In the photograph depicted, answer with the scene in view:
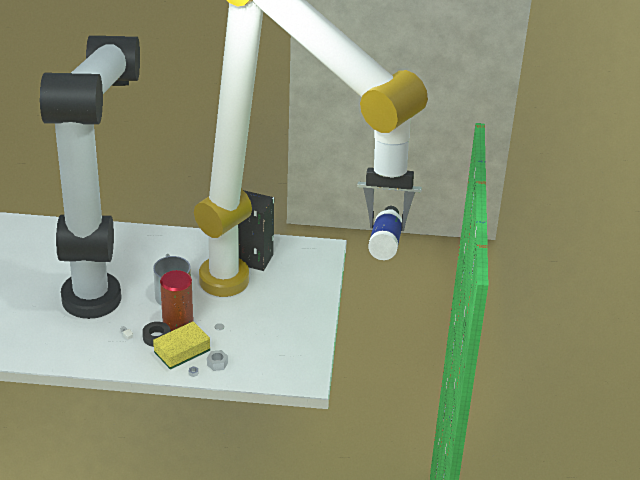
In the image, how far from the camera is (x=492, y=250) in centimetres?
427.2

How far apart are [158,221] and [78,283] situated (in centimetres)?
157.7

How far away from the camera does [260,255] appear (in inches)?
114.40

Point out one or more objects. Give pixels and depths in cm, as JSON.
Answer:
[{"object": "bottle", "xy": [385, 234], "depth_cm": 237.8}, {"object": "nut", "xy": [217, 356], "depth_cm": 269.9}]

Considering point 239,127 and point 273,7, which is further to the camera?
point 239,127

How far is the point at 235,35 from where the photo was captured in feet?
7.97

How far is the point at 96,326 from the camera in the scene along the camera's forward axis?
2772 mm

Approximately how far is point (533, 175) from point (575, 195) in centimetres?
17.4

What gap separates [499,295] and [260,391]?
161.8cm

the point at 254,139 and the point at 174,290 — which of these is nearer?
the point at 174,290

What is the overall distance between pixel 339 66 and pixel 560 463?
1.66 m

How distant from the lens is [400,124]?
2.32 m

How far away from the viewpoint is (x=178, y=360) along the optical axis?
8.781ft

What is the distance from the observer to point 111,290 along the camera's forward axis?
281.1 centimetres

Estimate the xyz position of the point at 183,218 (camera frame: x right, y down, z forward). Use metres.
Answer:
(-0.457, -0.072, 4.350)

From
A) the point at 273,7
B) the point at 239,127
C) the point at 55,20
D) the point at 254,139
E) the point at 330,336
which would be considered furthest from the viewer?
the point at 55,20

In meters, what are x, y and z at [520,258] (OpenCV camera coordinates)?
(0.655, 0.060, 4.244)

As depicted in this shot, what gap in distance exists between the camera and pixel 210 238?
9.182 feet
